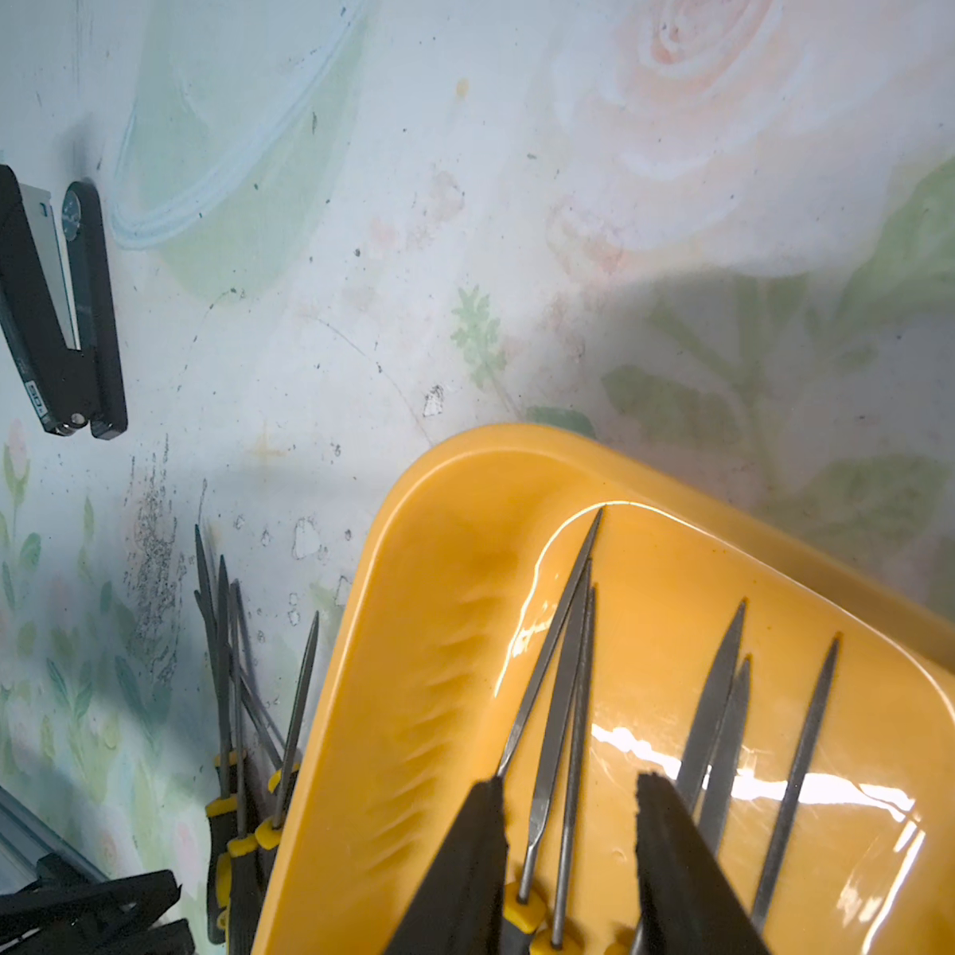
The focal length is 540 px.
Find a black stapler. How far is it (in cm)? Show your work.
Pixel: (5, 213)
Opposite edges: (23, 185), (66, 434)
Apparent size = √((66 - 23)² + (434 - 185)²) = 253 px
Actual size ≈ 14.2 cm
Distance = focal length × actual size / apparent size = 540 × 14.2 / 253 = 30.3 cm
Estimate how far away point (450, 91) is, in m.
0.202
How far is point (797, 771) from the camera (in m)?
0.149
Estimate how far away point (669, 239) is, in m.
0.164
